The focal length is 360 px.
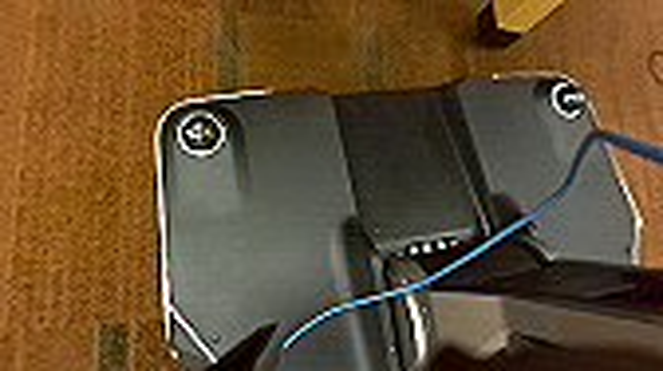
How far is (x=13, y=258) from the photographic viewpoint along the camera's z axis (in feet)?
2.039

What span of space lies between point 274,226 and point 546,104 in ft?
1.498

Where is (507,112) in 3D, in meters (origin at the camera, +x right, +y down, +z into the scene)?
(0.263, -0.110, 0.536)

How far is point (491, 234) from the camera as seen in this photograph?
0.486 metres

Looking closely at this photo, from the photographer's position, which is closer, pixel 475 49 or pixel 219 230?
pixel 219 230

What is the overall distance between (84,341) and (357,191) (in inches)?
21.79

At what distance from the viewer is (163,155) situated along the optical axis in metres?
0.425

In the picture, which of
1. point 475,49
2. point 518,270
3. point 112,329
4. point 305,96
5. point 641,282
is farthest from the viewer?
point 475,49

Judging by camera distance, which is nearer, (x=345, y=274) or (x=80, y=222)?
(x=345, y=274)

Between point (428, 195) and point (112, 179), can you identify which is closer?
point (428, 195)

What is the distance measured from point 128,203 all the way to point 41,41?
355 millimetres

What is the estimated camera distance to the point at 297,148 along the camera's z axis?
457 mm

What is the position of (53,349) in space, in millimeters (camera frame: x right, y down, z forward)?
(-476, 281, 612)

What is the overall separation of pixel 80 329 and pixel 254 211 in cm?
45.7

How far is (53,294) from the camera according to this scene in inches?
24.56

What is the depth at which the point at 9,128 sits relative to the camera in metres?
0.650

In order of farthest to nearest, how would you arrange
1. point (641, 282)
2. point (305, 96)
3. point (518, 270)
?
point (305, 96) → point (518, 270) → point (641, 282)

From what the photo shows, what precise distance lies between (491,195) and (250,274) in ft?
1.102

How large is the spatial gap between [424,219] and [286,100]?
0.244 metres

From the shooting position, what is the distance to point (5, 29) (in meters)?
0.674

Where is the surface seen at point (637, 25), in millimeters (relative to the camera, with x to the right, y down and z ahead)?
(869, -455, 1014)

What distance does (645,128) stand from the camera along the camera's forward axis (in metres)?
0.970

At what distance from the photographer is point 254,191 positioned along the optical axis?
1.414ft
